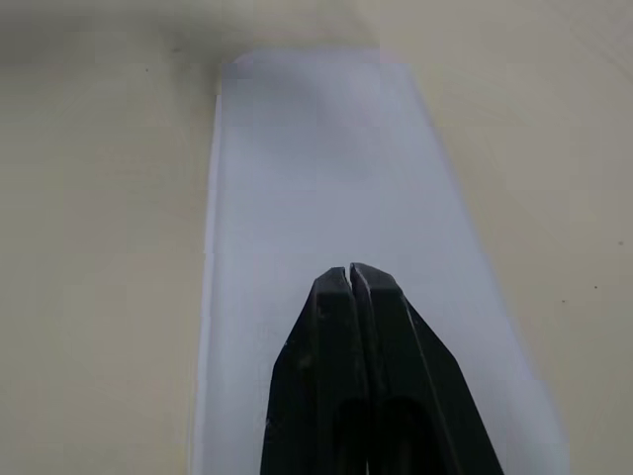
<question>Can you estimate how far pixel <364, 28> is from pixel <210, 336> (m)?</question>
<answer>Approximately 0.195 metres.</answer>
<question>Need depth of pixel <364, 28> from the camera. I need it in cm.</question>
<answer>Approximately 21.9 centimetres.</answer>
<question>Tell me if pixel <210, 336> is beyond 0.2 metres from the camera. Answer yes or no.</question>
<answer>No.</answer>
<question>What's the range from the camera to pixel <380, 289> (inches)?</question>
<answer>Approximately 2.9 inches.</answer>
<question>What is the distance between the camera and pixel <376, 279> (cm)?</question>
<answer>Approximately 7.9 centimetres.</answer>
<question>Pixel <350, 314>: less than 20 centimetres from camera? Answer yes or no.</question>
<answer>Yes.</answer>
